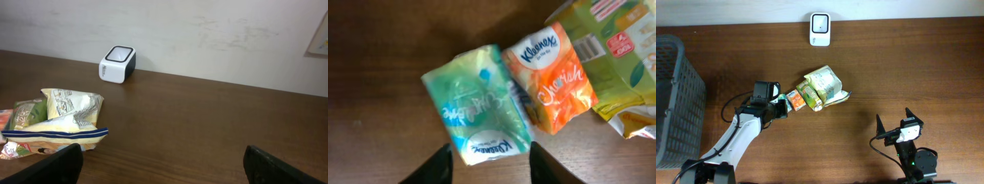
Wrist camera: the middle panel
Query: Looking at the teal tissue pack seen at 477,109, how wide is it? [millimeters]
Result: 56
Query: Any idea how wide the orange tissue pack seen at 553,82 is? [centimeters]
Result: 4.9
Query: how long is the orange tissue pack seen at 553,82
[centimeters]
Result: 7.3
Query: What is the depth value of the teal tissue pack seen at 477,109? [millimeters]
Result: 115
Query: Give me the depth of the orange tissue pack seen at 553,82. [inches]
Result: 4.9
